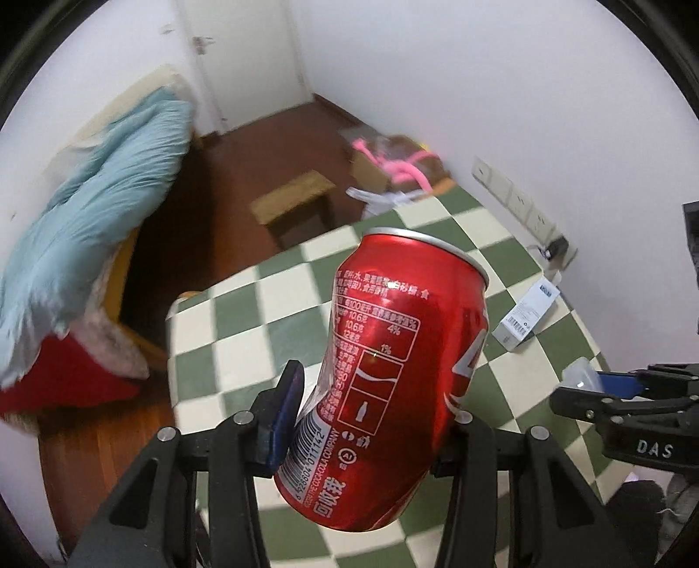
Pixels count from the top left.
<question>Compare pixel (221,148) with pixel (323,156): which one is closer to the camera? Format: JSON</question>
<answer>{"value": "pixel (323,156)"}</answer>
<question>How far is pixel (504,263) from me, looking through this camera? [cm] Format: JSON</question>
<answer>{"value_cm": 33.5}</answer>
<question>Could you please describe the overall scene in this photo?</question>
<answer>A gripper is holding a drink can above a table with a checkered surface. A small box sits on the table near some wall sockets. Beyond the table are a wooden stool, a closed door and some rumpled bedding.</answer>
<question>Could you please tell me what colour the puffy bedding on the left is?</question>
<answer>Light blue</answer>
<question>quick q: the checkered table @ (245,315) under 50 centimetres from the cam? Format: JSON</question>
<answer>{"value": true}</answer>
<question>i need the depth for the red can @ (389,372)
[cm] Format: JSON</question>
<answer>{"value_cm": 7.1}</answer>
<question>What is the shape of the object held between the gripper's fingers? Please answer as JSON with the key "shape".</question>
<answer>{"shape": "cylinder"}</answer>
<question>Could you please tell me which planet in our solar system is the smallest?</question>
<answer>Mercury is the smallest planet in our solar system.</answer>
